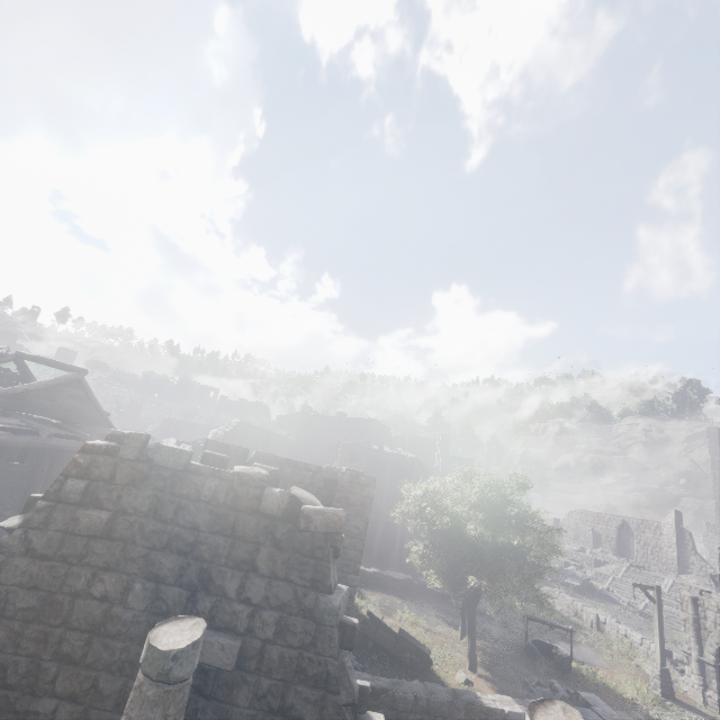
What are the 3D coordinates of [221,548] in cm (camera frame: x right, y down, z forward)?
(-225, 306, 584)

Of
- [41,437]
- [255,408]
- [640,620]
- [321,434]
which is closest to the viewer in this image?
[41,437]

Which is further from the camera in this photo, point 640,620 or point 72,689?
point 640,620

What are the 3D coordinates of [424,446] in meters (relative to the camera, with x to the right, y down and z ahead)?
(9.94, 13.23, 55.34)

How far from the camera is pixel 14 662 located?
17.3ft

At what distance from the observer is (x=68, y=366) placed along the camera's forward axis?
18875mm

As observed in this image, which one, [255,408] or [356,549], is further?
[255,408]

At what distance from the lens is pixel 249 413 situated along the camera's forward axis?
74312mm

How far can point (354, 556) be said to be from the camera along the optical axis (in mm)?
11609

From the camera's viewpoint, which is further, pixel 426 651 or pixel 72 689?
pixel 426 651

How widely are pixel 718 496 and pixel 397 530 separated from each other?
5035cm

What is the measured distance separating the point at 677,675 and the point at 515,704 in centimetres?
1559

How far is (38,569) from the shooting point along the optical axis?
5.64 m

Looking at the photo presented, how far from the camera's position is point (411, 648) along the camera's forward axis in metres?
14.5

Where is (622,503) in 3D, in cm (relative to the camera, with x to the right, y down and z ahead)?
(5664, 3093, 7762)

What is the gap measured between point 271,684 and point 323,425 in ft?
143

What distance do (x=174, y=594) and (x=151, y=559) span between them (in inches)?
26.0

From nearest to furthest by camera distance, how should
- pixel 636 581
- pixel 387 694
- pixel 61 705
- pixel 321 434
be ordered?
pixel 61 705, pixel 387 694, pixel 636 581, pixel 321 434

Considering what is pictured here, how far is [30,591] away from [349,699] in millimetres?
5123

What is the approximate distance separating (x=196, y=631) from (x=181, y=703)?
52cm

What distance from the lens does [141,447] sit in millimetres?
6246

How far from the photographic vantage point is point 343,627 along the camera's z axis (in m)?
5.91

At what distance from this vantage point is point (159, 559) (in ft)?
18.9
